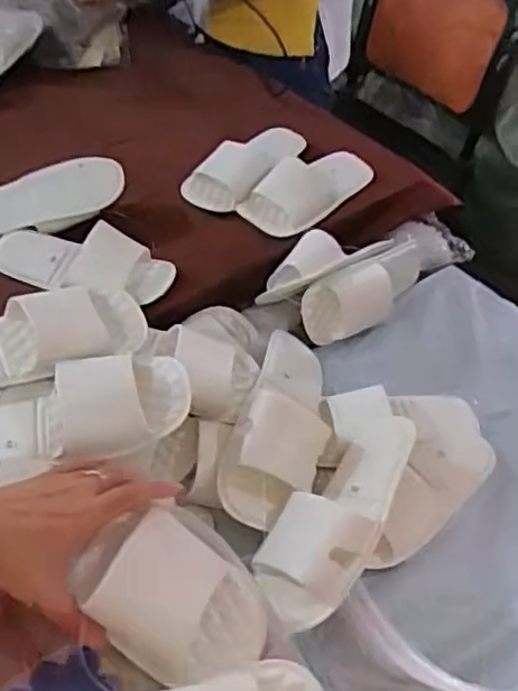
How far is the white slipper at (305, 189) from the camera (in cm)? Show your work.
Opposite edges: (255, 227), (351, 153)
Real span across the view ≈ 17.9 cm
Span in pixels = √((351 - 255)² + (227 - 153)²) = 121 px
Focal length ≈ 700 px
Distance from the camera = focal length × real span / span in pixels = 700 × 17.9 / 121 = 103.6 cm
